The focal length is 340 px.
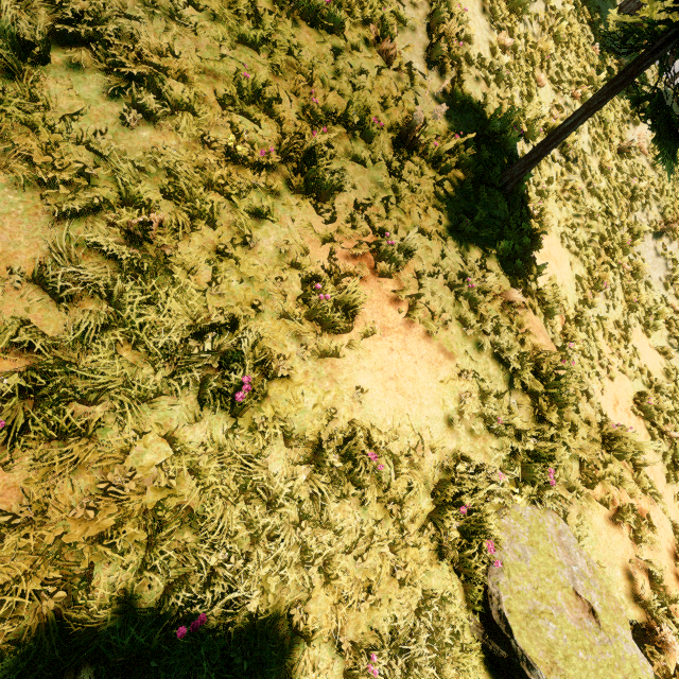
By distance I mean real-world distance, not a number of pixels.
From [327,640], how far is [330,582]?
14.5 inches

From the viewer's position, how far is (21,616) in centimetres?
180

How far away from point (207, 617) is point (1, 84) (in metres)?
3.96

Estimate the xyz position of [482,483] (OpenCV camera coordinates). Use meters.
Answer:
(1.37, 1.38, 3.27)

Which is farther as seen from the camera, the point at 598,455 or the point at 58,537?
the point at 598,455

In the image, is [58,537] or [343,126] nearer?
[58,537]

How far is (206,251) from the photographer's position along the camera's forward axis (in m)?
2.71

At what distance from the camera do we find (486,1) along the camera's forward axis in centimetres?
593

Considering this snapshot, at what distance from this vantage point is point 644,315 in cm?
1035

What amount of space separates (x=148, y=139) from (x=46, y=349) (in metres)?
1.79

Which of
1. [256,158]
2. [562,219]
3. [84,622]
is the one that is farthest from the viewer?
[562,219]

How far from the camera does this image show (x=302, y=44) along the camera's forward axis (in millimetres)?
3865

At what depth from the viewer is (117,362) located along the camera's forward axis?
2.23 m

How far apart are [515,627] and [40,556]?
3.45 metres

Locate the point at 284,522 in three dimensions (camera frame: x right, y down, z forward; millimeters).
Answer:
(-398, 1334, 2475)

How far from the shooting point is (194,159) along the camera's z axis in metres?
2.83

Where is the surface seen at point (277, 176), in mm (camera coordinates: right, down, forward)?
(-586, -1537, 3205)

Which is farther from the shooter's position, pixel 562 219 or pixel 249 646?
pixel 562 219

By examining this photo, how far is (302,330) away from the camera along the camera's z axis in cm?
288

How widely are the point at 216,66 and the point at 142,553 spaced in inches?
157

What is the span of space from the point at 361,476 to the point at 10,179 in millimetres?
3261

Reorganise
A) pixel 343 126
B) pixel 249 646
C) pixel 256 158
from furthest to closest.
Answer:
pixel 343 126, pixel 256 158, pixel 249 646

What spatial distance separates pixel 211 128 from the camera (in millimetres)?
3000
